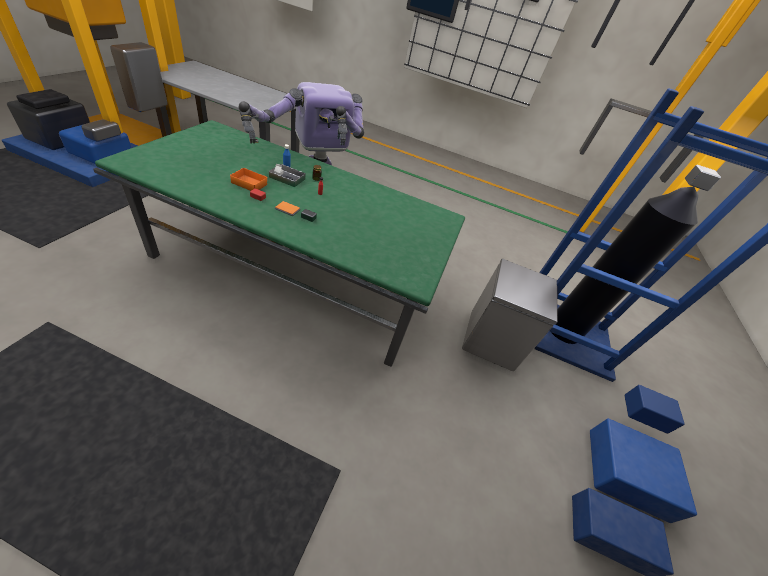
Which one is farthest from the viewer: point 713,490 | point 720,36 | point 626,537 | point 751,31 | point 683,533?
point 751,31

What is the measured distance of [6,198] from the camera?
302.3 centimetres

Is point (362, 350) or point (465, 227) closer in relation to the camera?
point (362, 350)

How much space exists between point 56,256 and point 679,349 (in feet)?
18.542

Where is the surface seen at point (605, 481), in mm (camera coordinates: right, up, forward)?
(1405, -1228, 2173)

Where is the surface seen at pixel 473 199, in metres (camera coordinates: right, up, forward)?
(1.261, 1.247, 4.827)

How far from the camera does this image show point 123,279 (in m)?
2.678

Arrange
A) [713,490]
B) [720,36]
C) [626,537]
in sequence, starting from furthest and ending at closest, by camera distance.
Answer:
[720,36], [713,490], [626,537]

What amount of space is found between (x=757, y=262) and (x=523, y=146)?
3270 millimetres

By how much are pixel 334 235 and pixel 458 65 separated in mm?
3777

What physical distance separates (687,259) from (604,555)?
459.2cm

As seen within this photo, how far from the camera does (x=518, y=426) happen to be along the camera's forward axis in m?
2.464

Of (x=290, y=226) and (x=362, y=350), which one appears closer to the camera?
(x=290, y=226)

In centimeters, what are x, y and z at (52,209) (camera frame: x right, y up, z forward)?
(-294.3, 69.7, 304.1)

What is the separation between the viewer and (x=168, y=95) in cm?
384.8

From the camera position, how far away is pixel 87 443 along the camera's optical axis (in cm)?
185.9

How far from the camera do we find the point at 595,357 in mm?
3038

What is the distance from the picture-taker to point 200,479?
6.058ft

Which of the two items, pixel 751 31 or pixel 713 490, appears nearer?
pixel 713 490

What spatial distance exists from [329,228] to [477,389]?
162.5 cm

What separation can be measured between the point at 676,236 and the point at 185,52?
27.243 feet

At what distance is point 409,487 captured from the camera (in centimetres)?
203.6

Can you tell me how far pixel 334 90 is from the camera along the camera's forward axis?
280.2 cm
